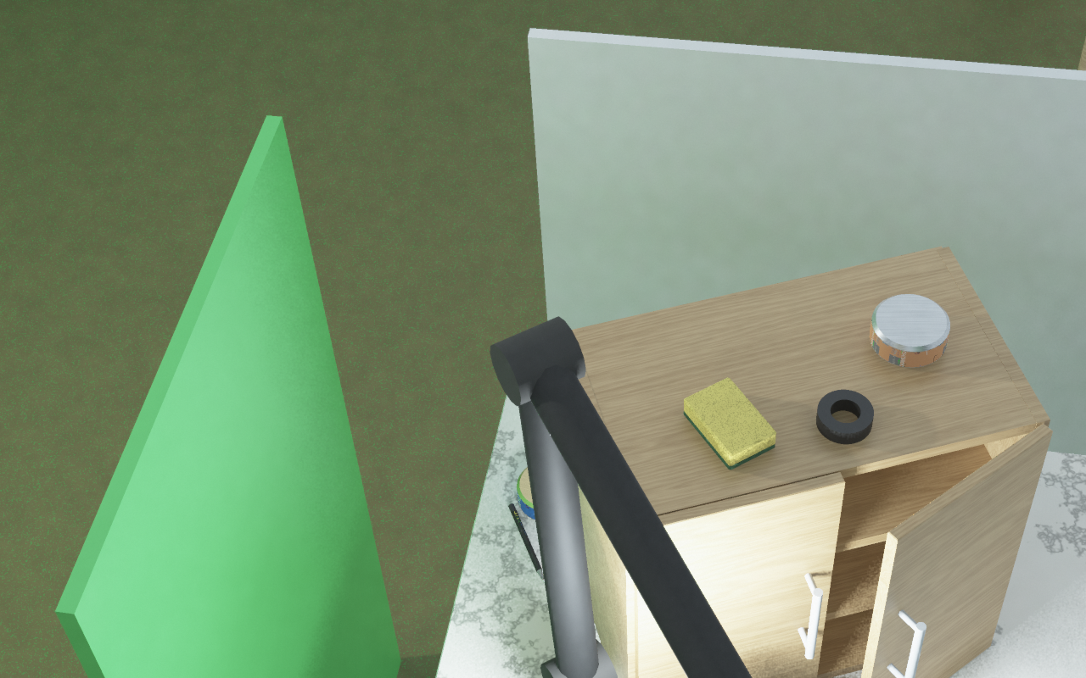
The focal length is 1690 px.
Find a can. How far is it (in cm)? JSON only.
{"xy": [909, 330], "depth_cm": 184.6}
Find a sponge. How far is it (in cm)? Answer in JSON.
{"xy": [729, 423], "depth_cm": 178.5}
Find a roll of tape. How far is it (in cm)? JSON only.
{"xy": [848, 404], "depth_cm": 181.3}
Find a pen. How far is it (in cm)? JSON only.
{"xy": [526, 541], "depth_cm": 225.6}
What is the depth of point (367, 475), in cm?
340.3
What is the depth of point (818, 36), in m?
4.235
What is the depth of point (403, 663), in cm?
311.7
